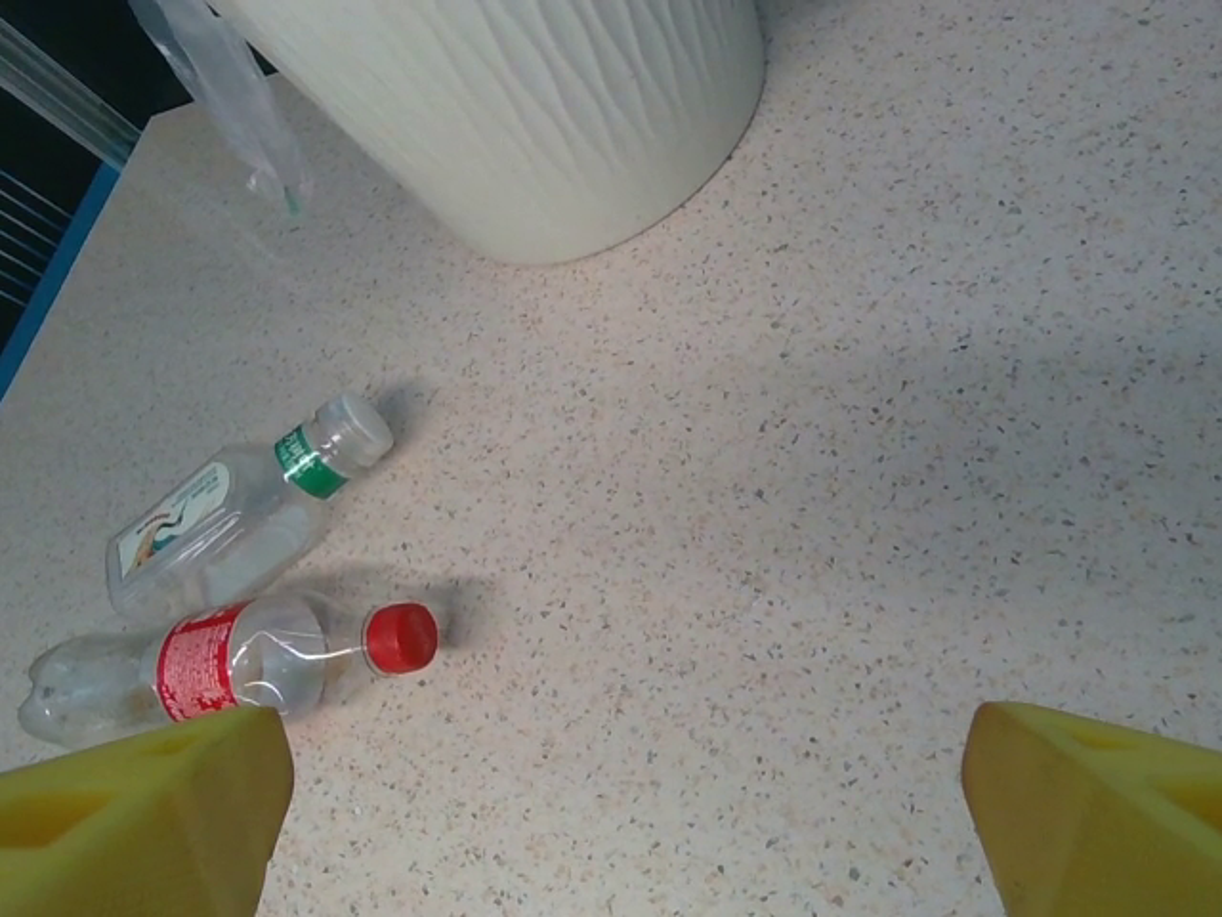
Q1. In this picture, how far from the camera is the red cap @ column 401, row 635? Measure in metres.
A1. 0.319 m

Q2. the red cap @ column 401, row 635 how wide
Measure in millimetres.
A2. 31 mm

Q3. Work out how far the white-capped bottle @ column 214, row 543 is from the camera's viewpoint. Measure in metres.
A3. 0.385 m

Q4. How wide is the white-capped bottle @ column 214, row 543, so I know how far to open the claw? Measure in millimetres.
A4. 68 mm

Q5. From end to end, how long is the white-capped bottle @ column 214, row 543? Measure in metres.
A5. 0.165 m

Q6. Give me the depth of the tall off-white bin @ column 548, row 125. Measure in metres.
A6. 0.327 m

